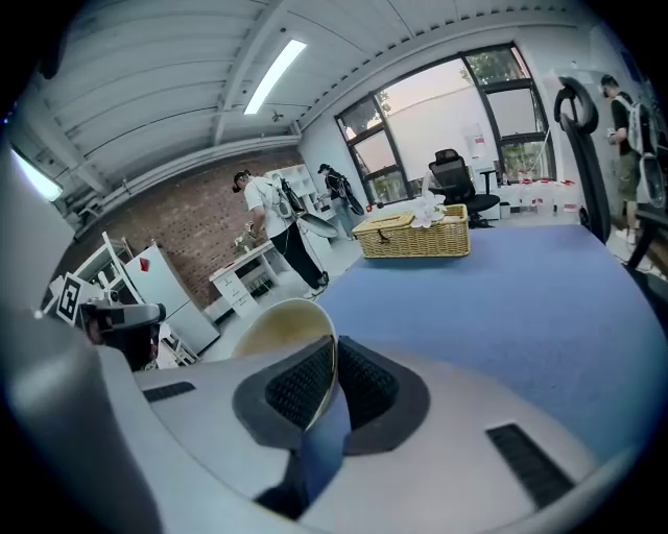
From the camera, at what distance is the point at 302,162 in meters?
3.401

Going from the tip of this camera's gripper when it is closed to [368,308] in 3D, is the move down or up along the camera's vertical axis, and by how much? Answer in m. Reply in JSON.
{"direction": "down", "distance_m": 0.043}

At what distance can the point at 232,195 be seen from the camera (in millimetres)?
2409

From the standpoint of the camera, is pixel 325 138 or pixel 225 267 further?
pixel 325 138

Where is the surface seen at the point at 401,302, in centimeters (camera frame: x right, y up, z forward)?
(12.3, -8.1, 28.3)

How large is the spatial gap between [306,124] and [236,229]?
2661mm

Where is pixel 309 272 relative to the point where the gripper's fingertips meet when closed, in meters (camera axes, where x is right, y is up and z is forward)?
(-0.313, -0.084, 1.678)

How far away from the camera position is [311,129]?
2902mm

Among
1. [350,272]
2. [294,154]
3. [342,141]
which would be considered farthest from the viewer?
[294,154]

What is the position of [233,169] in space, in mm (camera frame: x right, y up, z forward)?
(-1951, 1718, 2383)

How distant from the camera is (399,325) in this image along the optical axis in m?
0.240

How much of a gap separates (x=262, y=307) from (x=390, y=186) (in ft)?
10.485

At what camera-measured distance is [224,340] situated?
1.689m

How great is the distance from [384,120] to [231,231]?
11.090ft

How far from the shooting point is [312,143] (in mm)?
3090

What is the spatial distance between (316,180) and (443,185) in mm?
2817

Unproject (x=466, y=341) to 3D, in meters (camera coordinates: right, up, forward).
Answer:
(0.176, -0.111, 0.165)

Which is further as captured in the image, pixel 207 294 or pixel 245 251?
pixel 245 251

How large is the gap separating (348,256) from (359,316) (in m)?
2.316

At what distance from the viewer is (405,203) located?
9.144 ft

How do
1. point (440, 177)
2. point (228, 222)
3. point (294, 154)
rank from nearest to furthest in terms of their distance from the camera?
1. point (440, 177)
2. point (228, 222)
3. point (294, 154)

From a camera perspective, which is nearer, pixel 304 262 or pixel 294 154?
pixel 304 262

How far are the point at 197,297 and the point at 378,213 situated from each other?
3.730 m

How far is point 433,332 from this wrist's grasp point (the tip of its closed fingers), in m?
0.187

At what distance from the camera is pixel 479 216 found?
146.3 cm

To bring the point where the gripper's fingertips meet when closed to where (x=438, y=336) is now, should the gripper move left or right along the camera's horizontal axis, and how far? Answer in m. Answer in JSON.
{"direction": "right", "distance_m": 0.155}

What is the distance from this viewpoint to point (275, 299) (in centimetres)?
220.6
